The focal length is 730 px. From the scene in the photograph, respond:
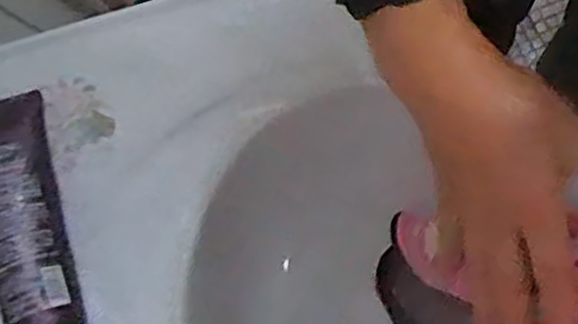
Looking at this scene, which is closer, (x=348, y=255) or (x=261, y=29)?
(x=261, y=29)

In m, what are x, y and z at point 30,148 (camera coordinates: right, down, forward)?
(-0.171, -0.010, 0.521)

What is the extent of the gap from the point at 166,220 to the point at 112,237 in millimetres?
36

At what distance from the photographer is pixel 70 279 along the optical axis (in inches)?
19.27

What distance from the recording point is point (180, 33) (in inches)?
21.94

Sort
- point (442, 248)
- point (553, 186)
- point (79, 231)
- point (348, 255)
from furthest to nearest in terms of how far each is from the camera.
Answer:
point (348, 255)
point (79, 231)
point (442, 248)
point (553, 186)

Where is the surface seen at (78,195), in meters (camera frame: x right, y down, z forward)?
(-0.143, 0.022, 0.531)

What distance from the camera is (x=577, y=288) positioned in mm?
347

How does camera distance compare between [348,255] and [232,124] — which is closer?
[232,124]

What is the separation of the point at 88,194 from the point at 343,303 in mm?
228

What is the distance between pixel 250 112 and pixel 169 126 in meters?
0.059

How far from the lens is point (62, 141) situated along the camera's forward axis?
544 millimetres

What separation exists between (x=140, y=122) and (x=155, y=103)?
1.8cm

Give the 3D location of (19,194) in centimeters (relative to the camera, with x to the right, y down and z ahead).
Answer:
(-17.2, 2.0, 50.5)

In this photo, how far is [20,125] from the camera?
532 millimetres

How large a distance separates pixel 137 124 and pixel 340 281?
0.214 metres

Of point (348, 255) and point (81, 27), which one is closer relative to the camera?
point (81, 27)

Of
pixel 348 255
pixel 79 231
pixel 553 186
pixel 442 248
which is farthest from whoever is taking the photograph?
pixel 348 255

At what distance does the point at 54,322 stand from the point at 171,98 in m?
0.171

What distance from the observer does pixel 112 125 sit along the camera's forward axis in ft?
1.781

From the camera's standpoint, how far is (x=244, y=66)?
55.1cm

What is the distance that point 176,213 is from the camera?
1.729ft

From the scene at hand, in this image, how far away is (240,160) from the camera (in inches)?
21.21
